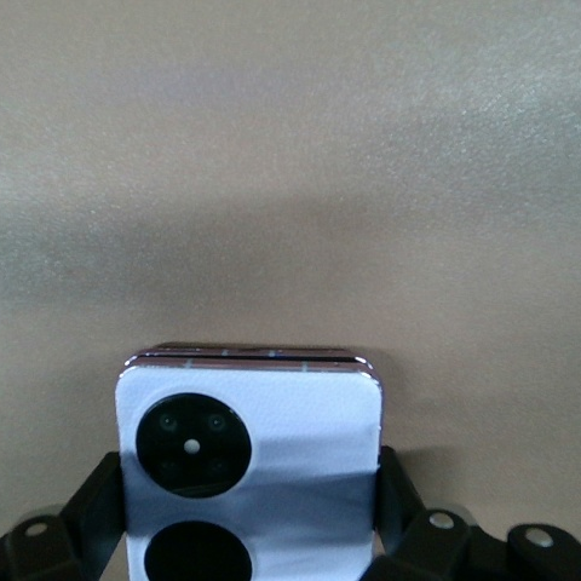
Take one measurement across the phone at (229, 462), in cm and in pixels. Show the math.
True span ≈ 7.3 cm
Edge pixels: (121, 462), (378, 462)
Span in pixels = 378 - 121 = 257 px
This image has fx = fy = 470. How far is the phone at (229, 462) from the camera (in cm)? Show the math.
Depth = focal length × true span / span in pixels = 470 × 7.3 / 257 = 13.4 cm
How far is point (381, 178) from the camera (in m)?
0.13
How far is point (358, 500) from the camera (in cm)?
13.3
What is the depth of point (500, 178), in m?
0.12
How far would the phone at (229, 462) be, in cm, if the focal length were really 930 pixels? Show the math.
Depth = focal length × true span / span in pixels = 930 × 7.3 / 257 = 26.4 cm
